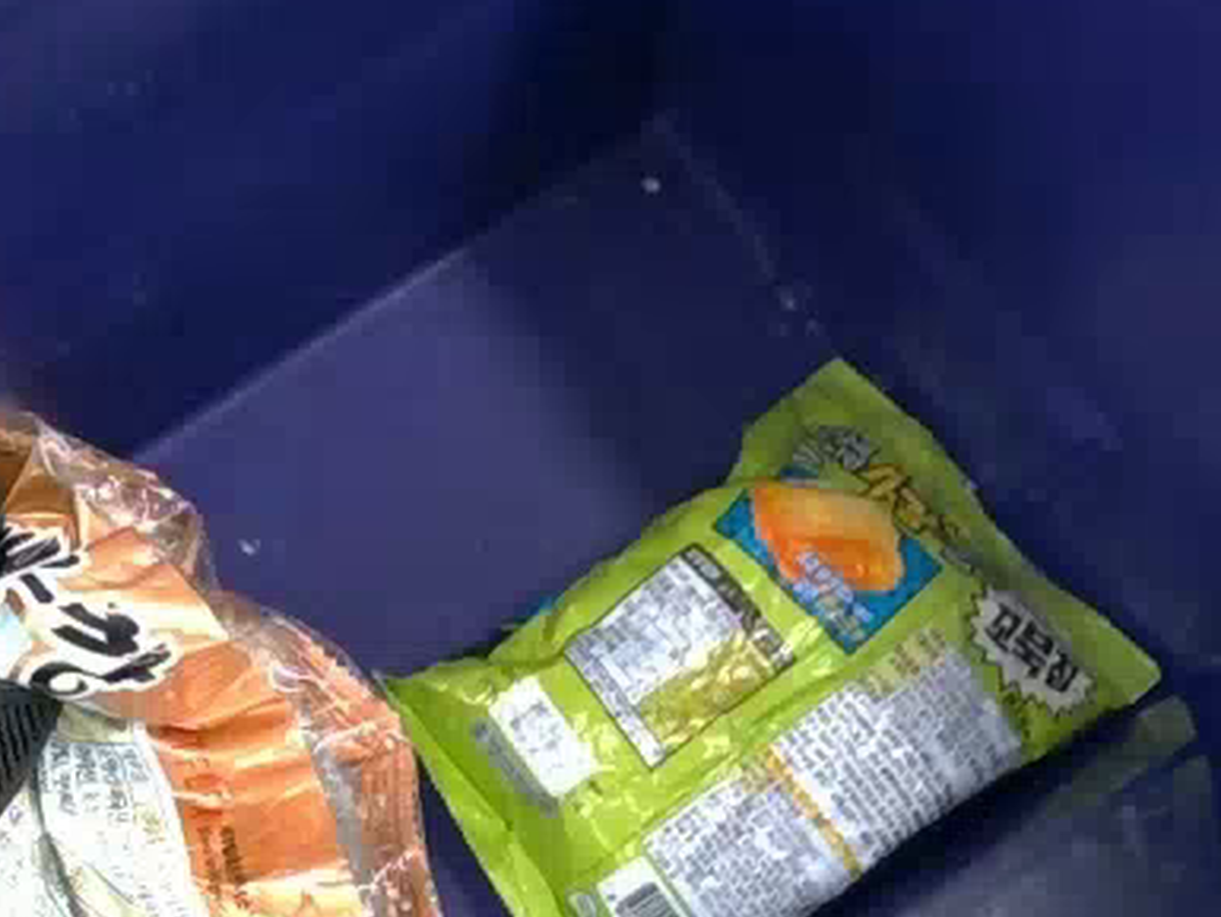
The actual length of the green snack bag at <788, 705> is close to 5.4 inches.
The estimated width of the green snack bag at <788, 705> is 3.3 inches.
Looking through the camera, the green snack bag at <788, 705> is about 10.2 inches away.
